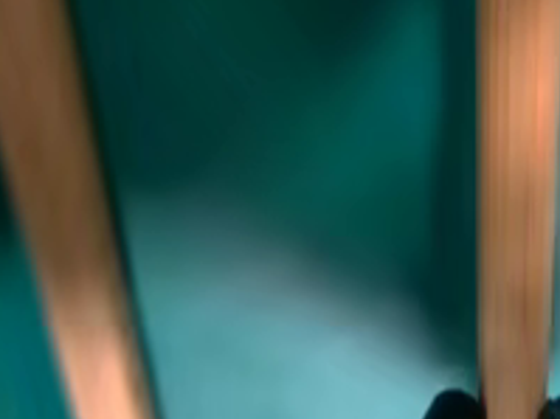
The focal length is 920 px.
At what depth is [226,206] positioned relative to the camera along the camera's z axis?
0.096 m

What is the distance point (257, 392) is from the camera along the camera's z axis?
0.109 m

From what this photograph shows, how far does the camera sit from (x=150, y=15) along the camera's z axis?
0.086 m

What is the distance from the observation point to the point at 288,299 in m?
0.102

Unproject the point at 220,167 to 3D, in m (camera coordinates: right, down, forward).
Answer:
(-0.005, -0.004, 0.094)

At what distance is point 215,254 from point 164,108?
0.017 metres

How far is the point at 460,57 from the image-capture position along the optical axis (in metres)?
0.084

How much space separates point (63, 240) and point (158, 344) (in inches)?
0.68

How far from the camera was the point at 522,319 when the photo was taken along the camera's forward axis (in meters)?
0.096

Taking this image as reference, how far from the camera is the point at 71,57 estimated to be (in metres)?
0.088

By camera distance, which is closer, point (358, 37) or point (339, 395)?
point (358, 37)

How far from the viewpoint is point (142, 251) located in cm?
10.0

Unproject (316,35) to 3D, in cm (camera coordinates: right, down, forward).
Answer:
(0.3, -1.6, 8.5)

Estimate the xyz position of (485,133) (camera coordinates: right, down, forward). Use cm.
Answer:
(2.0, -0.7, 8.8)

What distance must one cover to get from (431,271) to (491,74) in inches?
0.95

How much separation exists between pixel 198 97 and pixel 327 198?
1.6 centimetres

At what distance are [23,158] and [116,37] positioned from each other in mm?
14

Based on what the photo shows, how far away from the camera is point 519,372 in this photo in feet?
0.321
